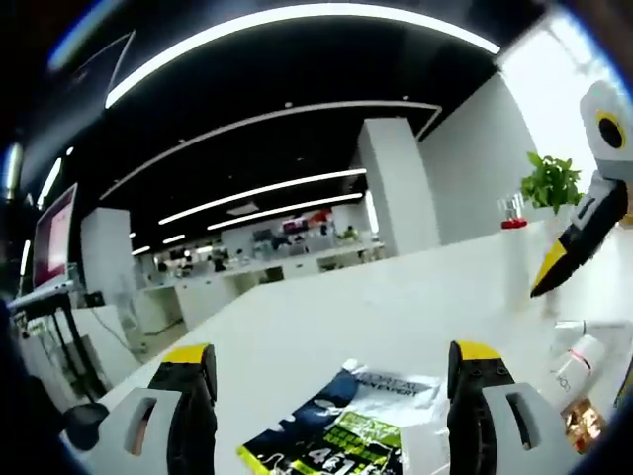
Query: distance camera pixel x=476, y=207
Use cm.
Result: 251.9 cm
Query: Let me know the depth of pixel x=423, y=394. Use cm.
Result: 13.8 cm
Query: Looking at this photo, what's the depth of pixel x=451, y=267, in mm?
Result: 564 mm
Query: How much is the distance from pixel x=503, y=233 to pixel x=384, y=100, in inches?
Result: 115.5 in
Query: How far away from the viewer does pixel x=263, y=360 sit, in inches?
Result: 10.4 in
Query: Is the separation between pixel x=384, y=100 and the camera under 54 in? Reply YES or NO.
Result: NO
